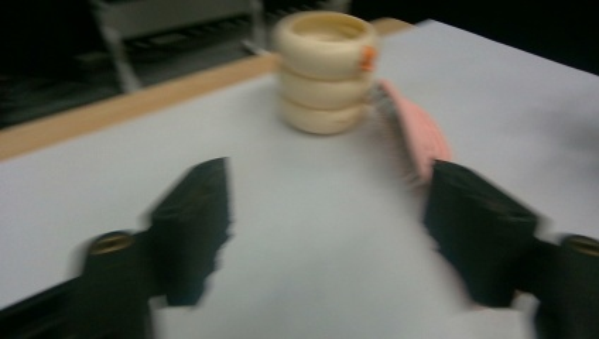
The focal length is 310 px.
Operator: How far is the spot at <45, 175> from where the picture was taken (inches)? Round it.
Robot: 11 in
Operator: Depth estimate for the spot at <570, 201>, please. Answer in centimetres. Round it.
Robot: 27 cm
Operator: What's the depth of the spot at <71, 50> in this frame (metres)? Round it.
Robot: 1.32 m
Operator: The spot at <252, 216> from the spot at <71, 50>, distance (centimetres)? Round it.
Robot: 153 cm
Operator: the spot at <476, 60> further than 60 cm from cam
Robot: no
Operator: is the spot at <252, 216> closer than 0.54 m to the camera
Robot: yes
